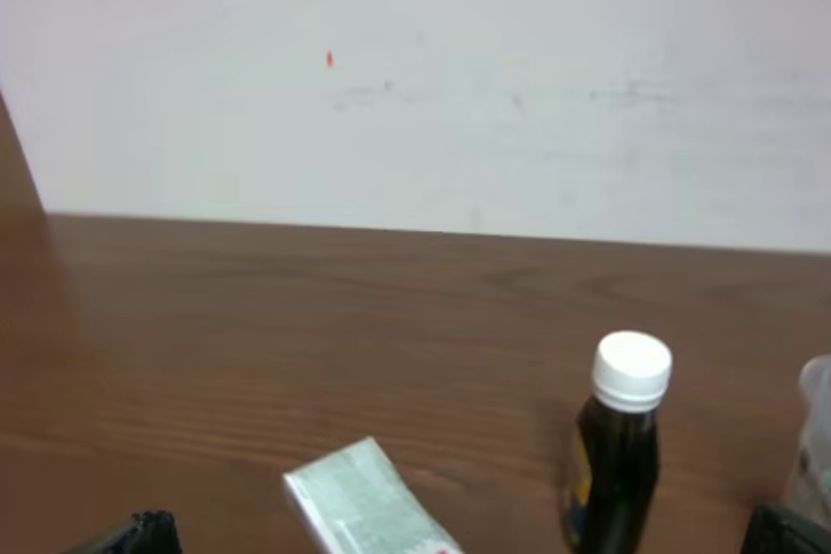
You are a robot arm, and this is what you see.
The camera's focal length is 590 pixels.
Looking at this photo's reflection in a mirror, which side of the picture is the small dark bottle at pixel x=611, y=480 on, right or left?
Answer:
Left.
Suppose the planner flips the frame vertically. Which side, left or right, holds the small dark bottle at pixel x=611, y=480?
Answer:
Right.
If a level laser beam moves downward across the image from its top, which of the white cap at pixel x=635, y=361 or the small dark bottle at pixel x=611, y=480 does it cross first?
Answer:
The white cap.
